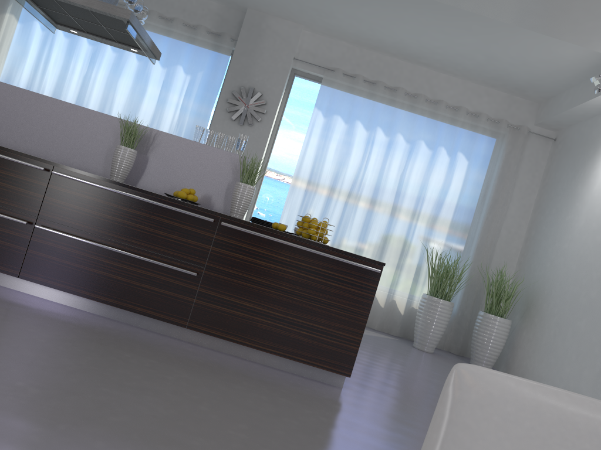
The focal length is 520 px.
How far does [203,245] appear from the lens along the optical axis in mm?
3297

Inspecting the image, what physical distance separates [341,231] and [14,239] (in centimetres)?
419

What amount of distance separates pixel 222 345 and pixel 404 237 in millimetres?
3907

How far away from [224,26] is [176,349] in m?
5.04

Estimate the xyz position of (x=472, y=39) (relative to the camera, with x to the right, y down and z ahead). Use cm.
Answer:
(189, -204, 573)

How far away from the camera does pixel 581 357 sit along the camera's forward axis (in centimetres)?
493

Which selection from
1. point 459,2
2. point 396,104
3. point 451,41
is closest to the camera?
point 459,2

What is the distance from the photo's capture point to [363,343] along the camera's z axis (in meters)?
5.42

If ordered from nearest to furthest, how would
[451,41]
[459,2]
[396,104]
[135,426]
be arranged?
[135,426], [459,2], [451,41], [396,104]

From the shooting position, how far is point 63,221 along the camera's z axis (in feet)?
10.8

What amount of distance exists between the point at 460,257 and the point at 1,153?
480 centimetres

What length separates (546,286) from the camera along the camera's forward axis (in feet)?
19.5

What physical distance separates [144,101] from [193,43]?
99 centimetres

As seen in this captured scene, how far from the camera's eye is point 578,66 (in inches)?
221

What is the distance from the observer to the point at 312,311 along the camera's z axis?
3.31 meters

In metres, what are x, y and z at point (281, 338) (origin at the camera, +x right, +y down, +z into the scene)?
(-0.12, 0.72, 3.30)

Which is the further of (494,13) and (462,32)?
(462,32)

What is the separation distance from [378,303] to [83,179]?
4.38 m

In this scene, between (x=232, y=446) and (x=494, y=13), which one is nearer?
(x=232, y=446)

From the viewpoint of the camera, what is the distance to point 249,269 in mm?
3302

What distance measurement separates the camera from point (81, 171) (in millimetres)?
3288

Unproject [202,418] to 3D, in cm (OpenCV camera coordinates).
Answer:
(-41, 81, 219)

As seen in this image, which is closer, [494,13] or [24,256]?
[24,256]
